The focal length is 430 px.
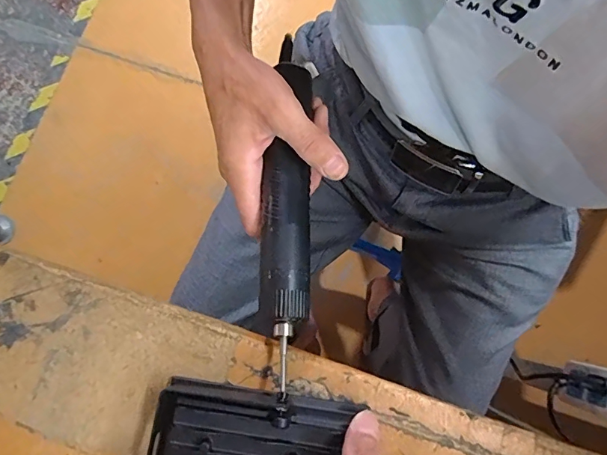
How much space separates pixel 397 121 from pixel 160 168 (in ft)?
2.949

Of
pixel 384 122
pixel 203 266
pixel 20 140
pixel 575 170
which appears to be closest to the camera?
pixel 575 170

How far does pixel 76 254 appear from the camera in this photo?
108.9cm

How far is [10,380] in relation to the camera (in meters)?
0.279

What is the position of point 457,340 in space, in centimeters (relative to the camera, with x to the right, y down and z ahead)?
(19.0, 14.0, 53.1)

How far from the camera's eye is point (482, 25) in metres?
0.266

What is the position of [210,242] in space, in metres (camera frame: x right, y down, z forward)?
(-0.117, 0.018, 0.541)

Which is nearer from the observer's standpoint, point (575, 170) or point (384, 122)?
point (575, 170)

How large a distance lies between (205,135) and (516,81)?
973 millimetres

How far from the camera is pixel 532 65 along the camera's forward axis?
265 mm

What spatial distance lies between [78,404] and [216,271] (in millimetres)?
266

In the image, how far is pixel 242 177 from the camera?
0.972 feet

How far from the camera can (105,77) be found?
1162 mm

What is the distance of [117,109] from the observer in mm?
1173

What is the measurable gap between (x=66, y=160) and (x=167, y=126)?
0.280 metres

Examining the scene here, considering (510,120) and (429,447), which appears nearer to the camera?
(429,447)

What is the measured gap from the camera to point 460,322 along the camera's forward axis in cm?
52.7

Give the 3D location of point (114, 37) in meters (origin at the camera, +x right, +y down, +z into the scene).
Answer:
(-0.507, -0.510, 1.152)

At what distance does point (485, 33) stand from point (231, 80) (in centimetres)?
16.4

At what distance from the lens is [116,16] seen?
1.158 m

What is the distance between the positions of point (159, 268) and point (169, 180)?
0.242 m

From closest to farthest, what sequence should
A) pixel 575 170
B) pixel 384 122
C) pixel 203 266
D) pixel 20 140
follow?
pixel 575 170
pixel 384 122
pixel 203 266
pixel 20 140

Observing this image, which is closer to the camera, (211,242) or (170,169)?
(211,242)
